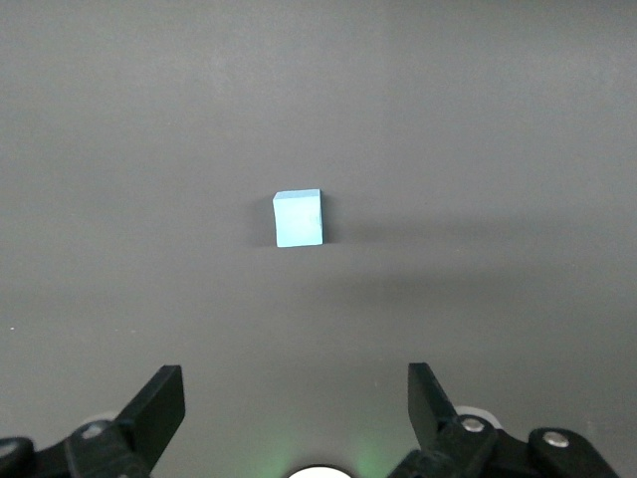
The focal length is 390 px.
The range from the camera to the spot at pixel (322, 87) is 19.2 inches.
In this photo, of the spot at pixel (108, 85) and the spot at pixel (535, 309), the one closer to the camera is the spot at pixel (108, 85).
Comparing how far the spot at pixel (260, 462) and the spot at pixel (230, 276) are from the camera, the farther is the spot at pixel (260, 462).
